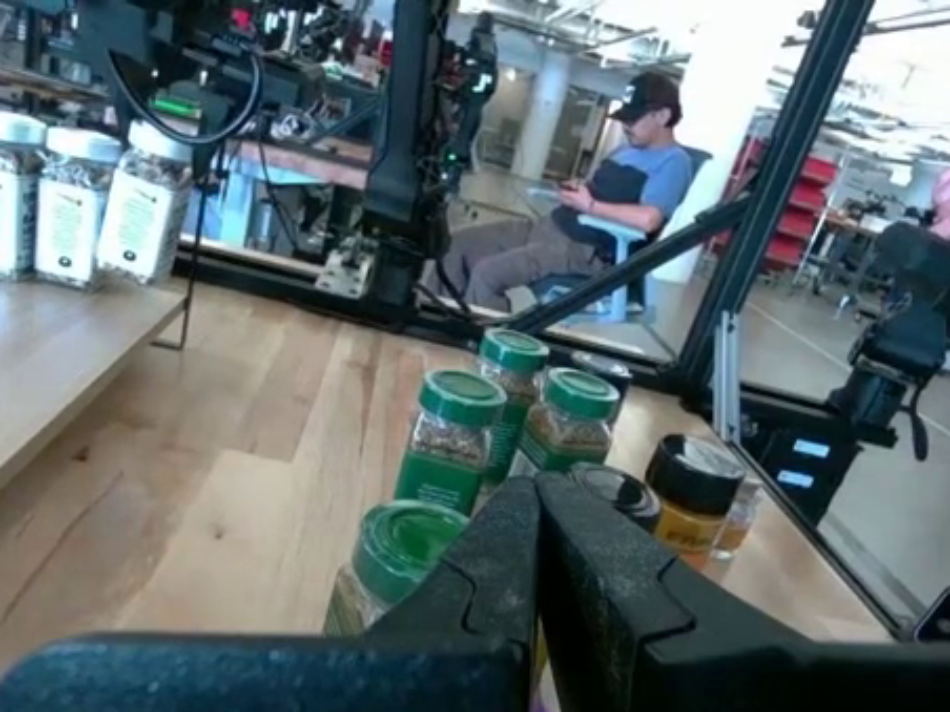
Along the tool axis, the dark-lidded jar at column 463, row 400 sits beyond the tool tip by 225 millimeters.
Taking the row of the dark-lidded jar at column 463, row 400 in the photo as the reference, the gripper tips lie below it.
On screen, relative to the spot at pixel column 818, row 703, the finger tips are higher.
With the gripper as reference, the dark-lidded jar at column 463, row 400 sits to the left.
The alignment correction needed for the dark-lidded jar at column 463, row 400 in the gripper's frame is 12 millimeters to the left and 71 millimeters down.
